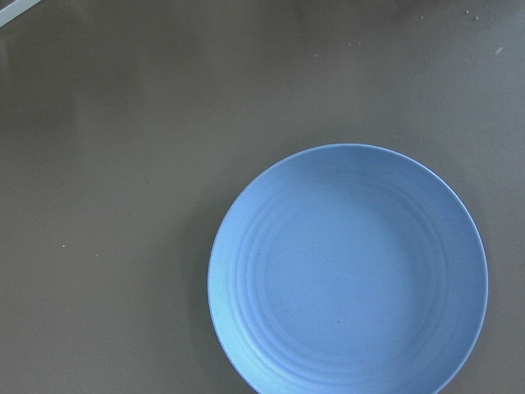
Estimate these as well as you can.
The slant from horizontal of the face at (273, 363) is 18 deg.
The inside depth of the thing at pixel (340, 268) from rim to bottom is 1.9 cm.
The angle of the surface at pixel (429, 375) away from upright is 63 deg.
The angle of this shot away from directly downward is 2 deg.
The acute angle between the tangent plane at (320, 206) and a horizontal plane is 6 deg.
